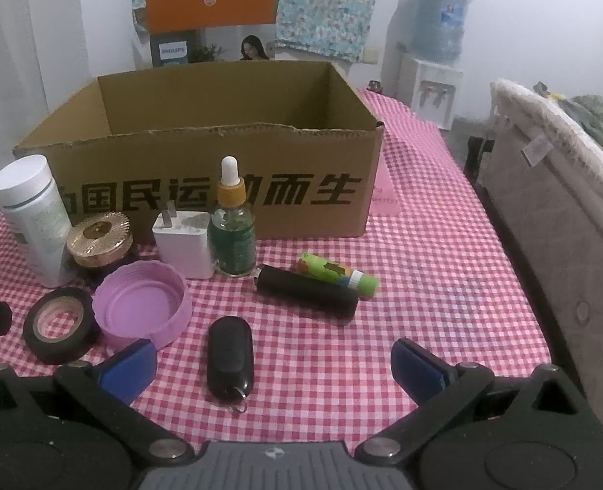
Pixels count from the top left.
[INFO] depth to the surface at x=352, y=77: 178.8 centimeters
[INFO] the surface at x=91, y=414 depth: 5.8 centimeters
[INFO] the surface at x=256, y=88 camera range: 41.6 centimeters
[INFO] viewer distance to the surface at x=402, y=160: 42.3 centimeters
[INFO] the surface at x=38, y=105 depth from viewpoint: 112.1 centimeters
[INFO] the surface at x=115, y=65 z-depth: 138.9 centimeters
[INFO] camera depth of the surface at x=106, y=140: 22.9 centimeters
[INFO] 3D distance between the surface at x=91, y=414 and the surface at x=38, y=105: 158.8 centimeters
